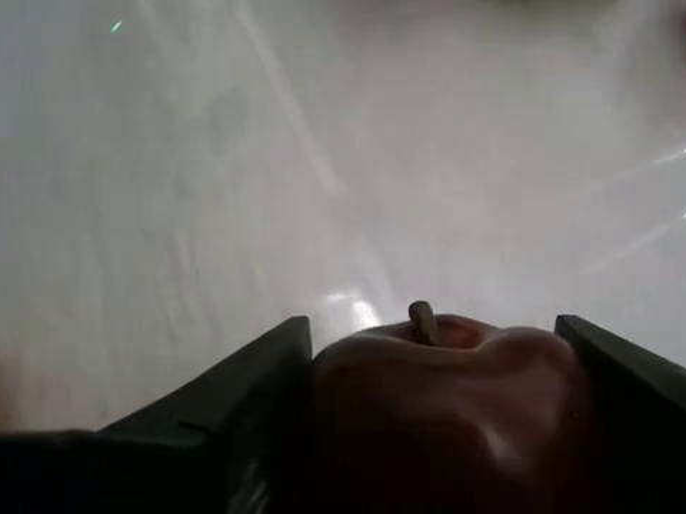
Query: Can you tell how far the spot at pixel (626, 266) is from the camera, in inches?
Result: 7.3 in
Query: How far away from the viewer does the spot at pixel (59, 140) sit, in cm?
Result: 18.0 cm
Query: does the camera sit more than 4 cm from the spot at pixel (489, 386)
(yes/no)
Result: yes
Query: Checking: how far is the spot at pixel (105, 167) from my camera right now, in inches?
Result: 7.0 in
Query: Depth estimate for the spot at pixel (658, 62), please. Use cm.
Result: 22.6 cm
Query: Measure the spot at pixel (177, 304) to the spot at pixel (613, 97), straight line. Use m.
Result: 0.217 m
